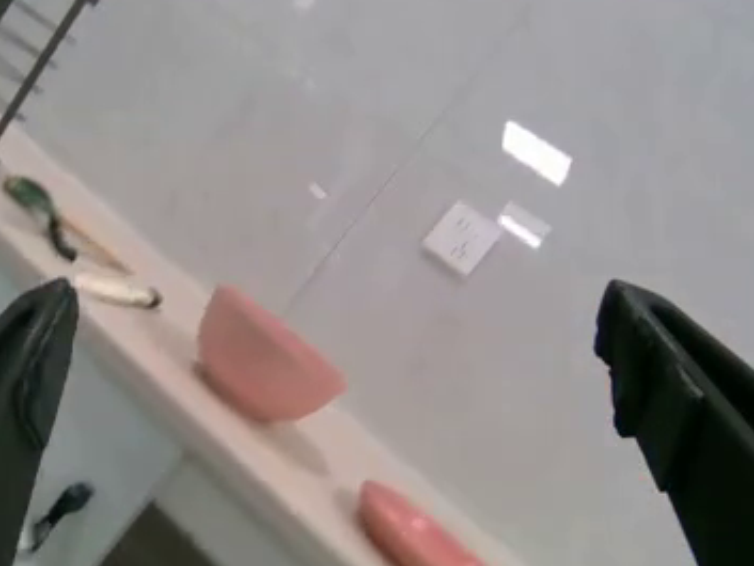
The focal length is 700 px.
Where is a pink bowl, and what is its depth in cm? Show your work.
Position in the image: (265, 370)
Edges: (203, 319), (314, 412)
Size in the image = sqrt((314 - 203)^2 + (412 - 319)^2) = 145 px
Real size ≈ 12.4 cm
Depth = focal length * real size / size in the image = 700 * 12.4 / 145 = 59.9 cm
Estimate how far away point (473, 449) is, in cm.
99.4
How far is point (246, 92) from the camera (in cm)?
116.7
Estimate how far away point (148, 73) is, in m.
1.237
